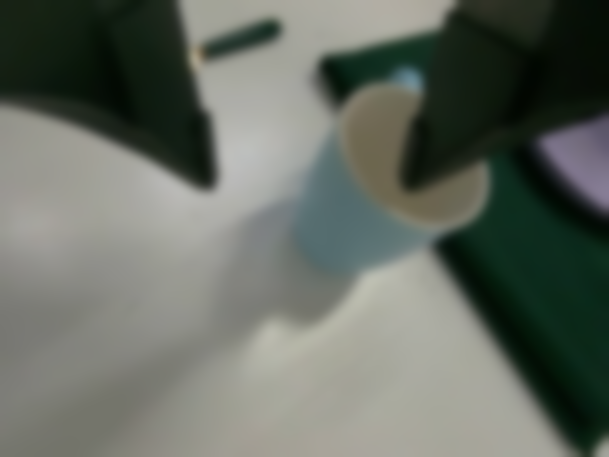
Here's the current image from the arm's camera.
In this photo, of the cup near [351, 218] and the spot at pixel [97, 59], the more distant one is the cup near [351, 218].
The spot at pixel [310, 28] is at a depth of thirty-five centimetres.
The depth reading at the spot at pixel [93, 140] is twenty-four centimetres.
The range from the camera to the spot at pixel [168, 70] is ten centimetres.
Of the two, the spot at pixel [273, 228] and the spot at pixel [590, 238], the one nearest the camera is the spot at pixel [273, 228].
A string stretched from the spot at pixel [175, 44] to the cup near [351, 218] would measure eleven centimetres.
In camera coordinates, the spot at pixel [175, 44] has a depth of eleven centimetres.
